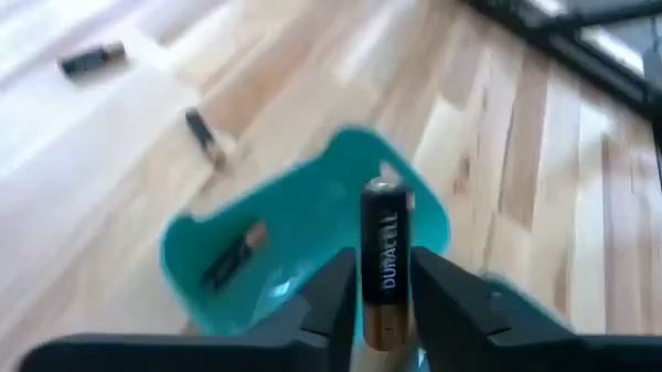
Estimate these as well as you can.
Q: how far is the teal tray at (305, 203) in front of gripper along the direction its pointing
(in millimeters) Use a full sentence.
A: The forward distance from the fingertips along the tool axis to the teal tray at (305, 203) is 148 millimeters.
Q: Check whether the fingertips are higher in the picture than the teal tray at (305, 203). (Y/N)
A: N.
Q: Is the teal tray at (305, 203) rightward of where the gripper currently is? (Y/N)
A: N
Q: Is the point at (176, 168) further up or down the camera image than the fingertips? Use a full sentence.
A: The point at (176, 168) is further up in the camera image.
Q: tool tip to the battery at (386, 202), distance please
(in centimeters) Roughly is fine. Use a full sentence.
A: The gap from the gripper tips to the battery at (386, 202) is around 2 centimeters.
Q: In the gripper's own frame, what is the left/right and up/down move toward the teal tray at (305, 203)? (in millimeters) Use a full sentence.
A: The sideways and vertical offset from the gripper's axis to the teal tray at (305, 203) is 47 millimeters to the left and 35 millimeters down.
